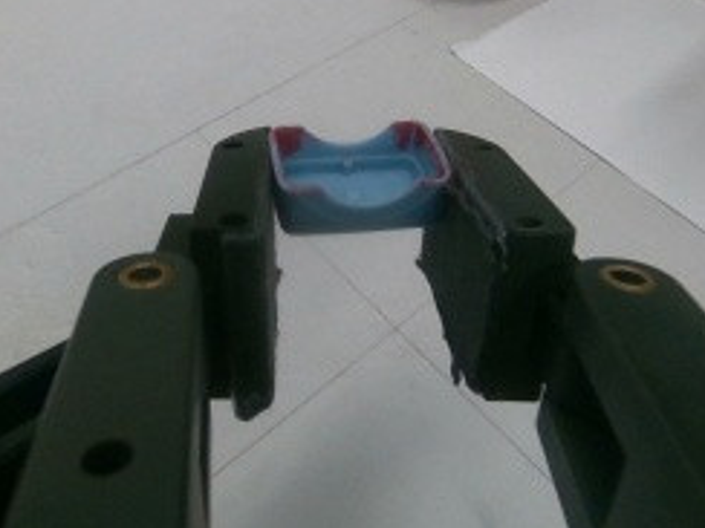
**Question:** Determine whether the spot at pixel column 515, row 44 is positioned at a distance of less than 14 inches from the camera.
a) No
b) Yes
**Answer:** b

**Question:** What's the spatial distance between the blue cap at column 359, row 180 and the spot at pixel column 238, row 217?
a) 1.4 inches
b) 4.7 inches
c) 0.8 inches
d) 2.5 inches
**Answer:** c

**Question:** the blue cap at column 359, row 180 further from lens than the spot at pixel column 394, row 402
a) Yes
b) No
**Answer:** b

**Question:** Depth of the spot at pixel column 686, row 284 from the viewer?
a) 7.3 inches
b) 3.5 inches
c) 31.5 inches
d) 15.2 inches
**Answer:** a

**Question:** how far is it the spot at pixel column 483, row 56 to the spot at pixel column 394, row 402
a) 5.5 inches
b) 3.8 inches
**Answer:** a

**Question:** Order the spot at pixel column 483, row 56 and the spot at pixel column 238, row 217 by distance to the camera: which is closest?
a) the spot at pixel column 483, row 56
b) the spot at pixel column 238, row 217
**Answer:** b

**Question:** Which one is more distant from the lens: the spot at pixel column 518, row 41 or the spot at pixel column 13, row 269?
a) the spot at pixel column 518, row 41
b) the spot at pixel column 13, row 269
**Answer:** a

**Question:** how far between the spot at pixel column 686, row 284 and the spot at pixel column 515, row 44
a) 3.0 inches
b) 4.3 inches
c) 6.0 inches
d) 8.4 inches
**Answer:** b

